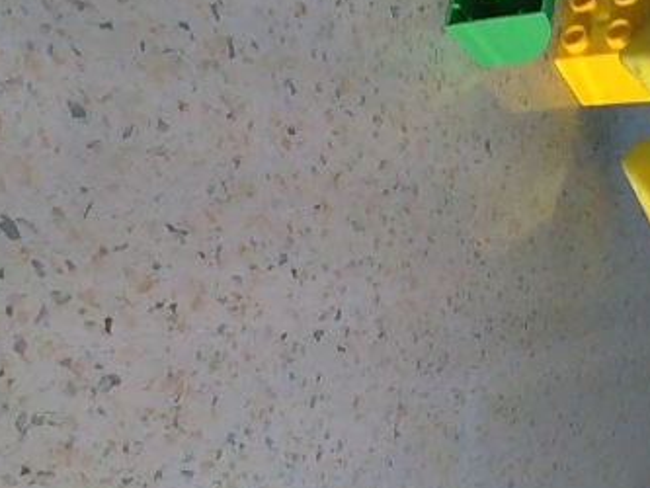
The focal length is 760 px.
> How far is point (553, 122) to point (106, 168) (inches)? Number only.
8.9
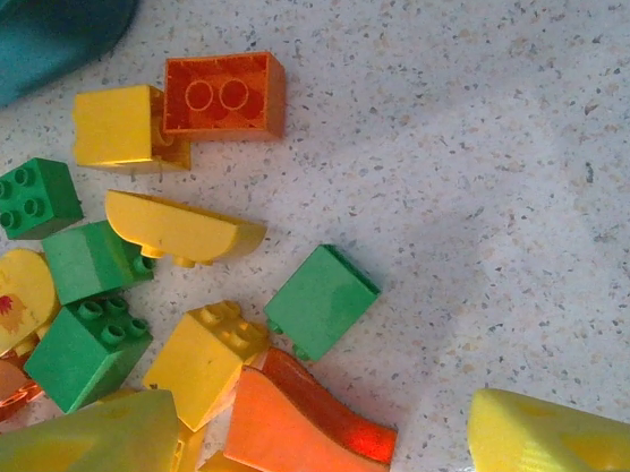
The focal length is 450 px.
> How far is point (464, 469) to point (478, 402) (inches)? Number only.
4.5
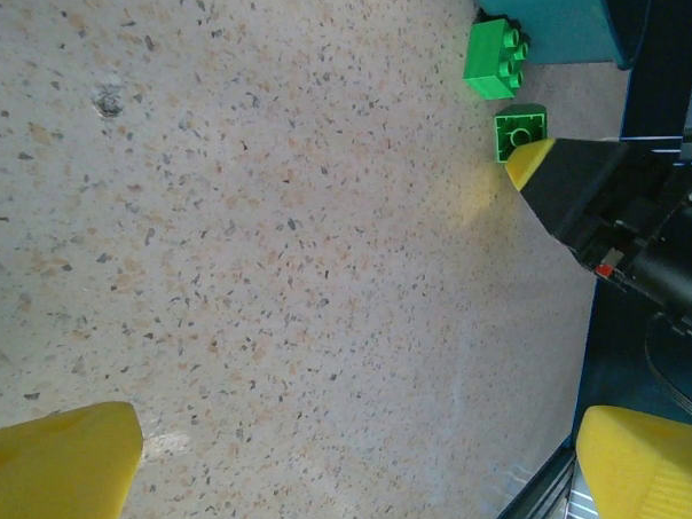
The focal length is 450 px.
> How far is point (490, 86) to point (37, 440) (inches)? Number only.
10.2
